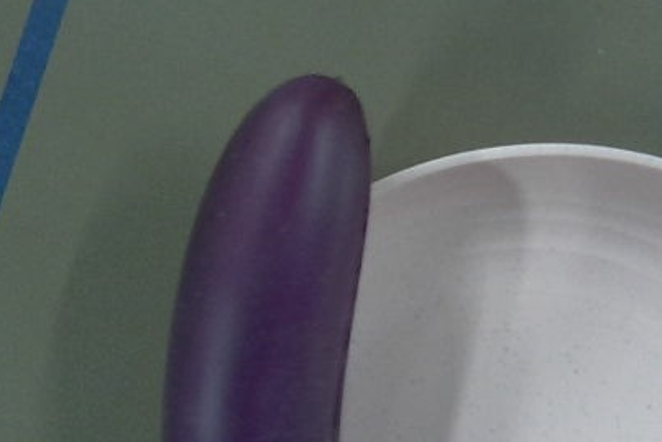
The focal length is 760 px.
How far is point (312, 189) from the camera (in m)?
0.16
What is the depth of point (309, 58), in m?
0.22
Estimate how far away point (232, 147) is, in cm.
16.3
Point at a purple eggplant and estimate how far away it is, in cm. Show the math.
Location: (263, 308)
Edges: (173, 331), (346, 345)
Size in the image = sqrt((346 - 173)**2 + (345 - 331)**2) = 174 px
True size ~ 3.8 cm
Depth = focal length * true size / size in the image = 760 * 3.8 / 174 = 16.6 cm
